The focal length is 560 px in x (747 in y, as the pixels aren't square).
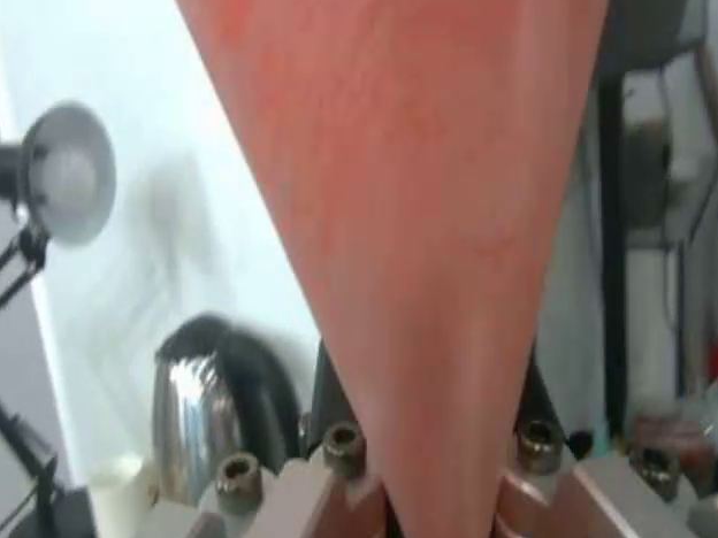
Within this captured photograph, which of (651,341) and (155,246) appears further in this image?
(651,341)

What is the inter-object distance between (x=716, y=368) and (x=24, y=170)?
2.243 metres

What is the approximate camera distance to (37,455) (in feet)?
2.599

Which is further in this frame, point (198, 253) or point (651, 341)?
point (651, 341)

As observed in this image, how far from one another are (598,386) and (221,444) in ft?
2.760

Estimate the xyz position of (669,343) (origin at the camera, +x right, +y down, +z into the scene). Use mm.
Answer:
(848, 152, 1499)

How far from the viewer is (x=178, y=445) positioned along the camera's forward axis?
656 mm

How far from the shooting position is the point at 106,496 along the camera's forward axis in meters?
0.698

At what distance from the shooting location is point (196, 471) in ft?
2.171

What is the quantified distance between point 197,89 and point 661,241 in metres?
1.267

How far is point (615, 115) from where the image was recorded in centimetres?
104.0

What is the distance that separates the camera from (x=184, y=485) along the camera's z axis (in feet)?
2.177

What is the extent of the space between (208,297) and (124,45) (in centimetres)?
29.5

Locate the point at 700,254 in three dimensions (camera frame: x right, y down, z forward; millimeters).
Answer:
(1044, -32, 1675)

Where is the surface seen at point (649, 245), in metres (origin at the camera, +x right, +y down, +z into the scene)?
(0.765, -0.046, 1.445)

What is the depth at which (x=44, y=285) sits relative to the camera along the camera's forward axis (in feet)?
3.633

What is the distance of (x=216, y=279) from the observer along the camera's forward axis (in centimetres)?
78.9

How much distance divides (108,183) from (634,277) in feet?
3.963

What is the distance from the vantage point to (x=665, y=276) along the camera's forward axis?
4.811 ft

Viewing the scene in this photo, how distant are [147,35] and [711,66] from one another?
2.259m
